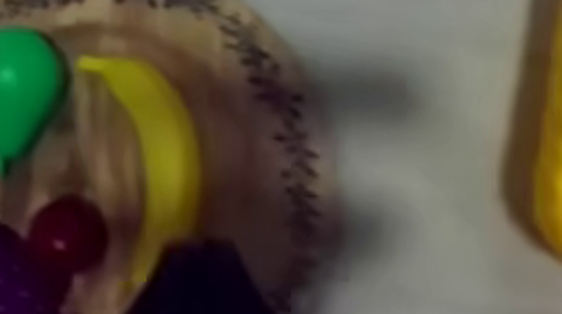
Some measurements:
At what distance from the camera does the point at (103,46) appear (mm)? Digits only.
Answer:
446
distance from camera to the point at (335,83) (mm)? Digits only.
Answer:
447
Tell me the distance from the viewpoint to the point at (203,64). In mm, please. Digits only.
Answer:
440
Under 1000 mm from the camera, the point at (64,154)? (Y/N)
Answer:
Y
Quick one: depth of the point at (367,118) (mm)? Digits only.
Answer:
445
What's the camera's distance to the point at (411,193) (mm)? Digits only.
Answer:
441
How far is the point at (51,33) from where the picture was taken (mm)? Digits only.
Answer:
447
